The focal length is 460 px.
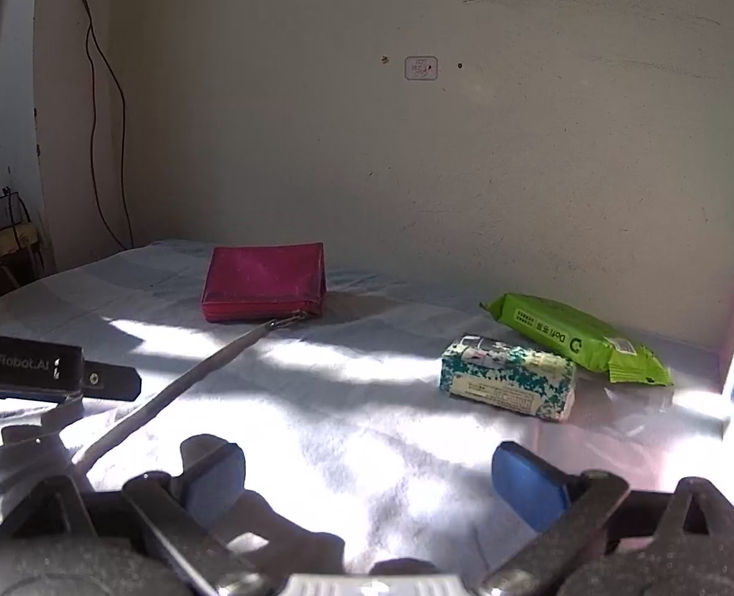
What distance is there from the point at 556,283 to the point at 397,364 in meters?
0.194

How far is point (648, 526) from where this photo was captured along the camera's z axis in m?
0.069

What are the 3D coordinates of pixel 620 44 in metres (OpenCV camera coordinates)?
(0.208, -0.218, 0.294)

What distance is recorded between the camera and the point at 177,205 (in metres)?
0.635

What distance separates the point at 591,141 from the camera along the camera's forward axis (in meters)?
0.338

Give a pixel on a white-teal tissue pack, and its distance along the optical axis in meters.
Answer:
(509,378), 0.237 meters

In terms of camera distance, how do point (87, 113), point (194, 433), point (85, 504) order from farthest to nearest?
point (87, 113) → point (194, 433) → point (85, 504)

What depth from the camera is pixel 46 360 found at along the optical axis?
0.144 m

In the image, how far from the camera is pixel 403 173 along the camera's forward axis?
44.2 centimetres

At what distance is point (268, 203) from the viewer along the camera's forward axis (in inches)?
21.41

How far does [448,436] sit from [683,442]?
0.141m

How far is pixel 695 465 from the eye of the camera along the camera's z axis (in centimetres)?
18.4

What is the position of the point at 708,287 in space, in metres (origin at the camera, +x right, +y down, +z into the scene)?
(0.297, -0.017, 0.316)

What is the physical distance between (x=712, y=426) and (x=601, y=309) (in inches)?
7.02

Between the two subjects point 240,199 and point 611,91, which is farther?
point 240,199

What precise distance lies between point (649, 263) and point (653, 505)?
0.339 m

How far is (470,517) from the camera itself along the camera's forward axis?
0.556ft

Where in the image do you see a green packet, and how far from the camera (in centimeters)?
(578,338), 26.2 centimeters

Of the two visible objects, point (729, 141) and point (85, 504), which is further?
point (729, 141)
